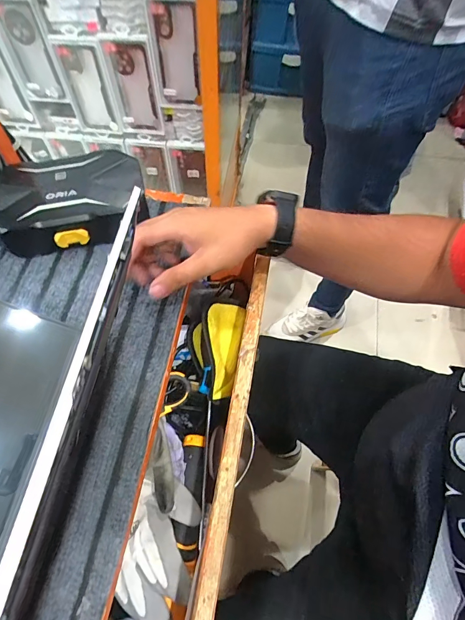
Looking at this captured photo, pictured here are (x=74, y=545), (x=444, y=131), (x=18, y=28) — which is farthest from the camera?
(x=444, y=131)

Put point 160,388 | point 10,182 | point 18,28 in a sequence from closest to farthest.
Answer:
point 160,388, point 10,182, point 18,28

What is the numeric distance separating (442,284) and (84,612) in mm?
472

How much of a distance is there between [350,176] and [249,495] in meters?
0.851

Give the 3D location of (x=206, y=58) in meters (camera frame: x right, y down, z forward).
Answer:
(-0.063, -0.490, 0.810)

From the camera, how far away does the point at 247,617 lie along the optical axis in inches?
15.98

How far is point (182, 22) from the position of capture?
0.761 m

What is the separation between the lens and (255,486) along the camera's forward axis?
3.207 feet

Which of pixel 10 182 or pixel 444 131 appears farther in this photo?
pixel 444 131

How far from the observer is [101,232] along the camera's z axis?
1.409 ft

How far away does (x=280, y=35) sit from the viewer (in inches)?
75.15

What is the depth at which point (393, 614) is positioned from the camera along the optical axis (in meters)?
0.352

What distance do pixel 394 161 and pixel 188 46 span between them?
1.524ft

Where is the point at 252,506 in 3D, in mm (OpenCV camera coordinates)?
(53, 590, 947)

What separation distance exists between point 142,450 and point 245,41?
6.582 ft

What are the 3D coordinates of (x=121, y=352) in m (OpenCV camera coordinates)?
(-0.121, 0.051, 0.363)

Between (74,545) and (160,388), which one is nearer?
(74,545)

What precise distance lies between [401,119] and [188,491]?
650 millimetres

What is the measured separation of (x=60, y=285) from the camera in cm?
40.8

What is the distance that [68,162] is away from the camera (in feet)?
1.451

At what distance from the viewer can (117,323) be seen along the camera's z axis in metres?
0.380

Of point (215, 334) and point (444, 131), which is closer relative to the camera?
point (215, 334)

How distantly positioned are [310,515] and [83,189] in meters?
0.985
